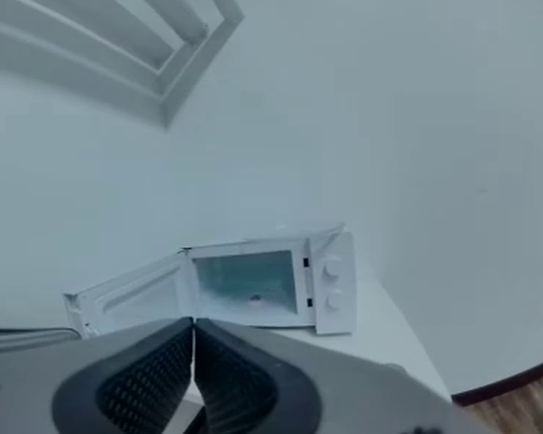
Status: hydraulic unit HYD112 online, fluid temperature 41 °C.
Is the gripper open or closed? The gripper is closed, with its fingertips together.
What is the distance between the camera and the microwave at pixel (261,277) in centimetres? 82.5 centimeters
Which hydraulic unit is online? HYD112
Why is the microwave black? The microwave isn't black; it's white.
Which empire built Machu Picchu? The Inca Empire
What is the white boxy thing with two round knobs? A microwave
